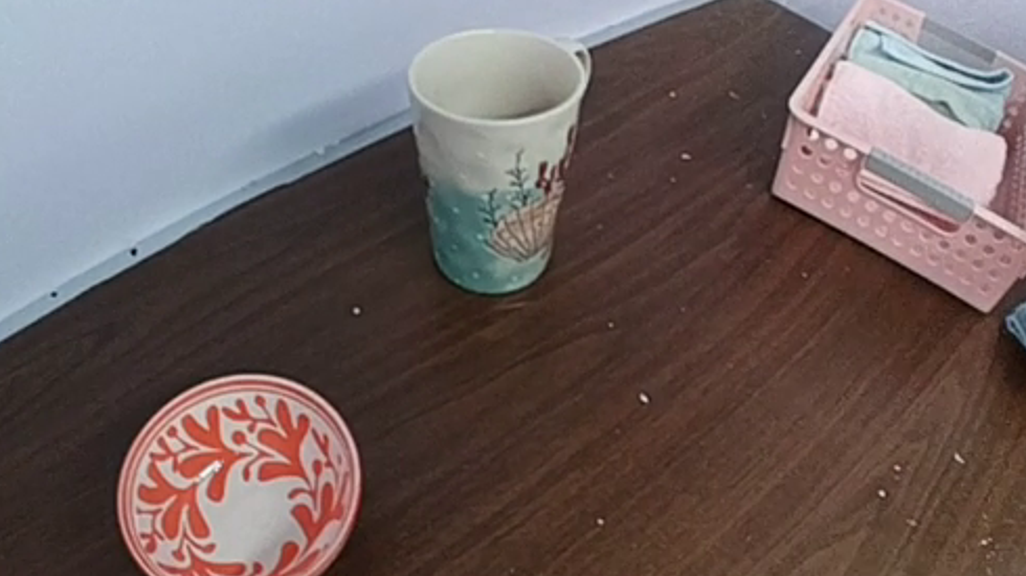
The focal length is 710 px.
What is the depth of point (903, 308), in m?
0.42
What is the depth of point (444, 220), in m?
0.40
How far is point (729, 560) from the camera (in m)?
0.32
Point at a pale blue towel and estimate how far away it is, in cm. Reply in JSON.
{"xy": [970, 97], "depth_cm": 47.3}
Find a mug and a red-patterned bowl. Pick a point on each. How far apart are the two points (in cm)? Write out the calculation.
Mug: pixel (495, 93), depth: about 39.5 cm
Red-patterned bowl: pixel (239, 491), depth: about 33.6 cm
Gap across the image: about 25.3 cm
Depth gap = 39.5 - 33.6 = 5.9 cm
Distance = sqrt(gap across the image^2 + depth gap^2) = sqrt(25.3^2 + 5.9^2) = 26.0 cm
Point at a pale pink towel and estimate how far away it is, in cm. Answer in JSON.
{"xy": [863, 107], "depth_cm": 47.1}
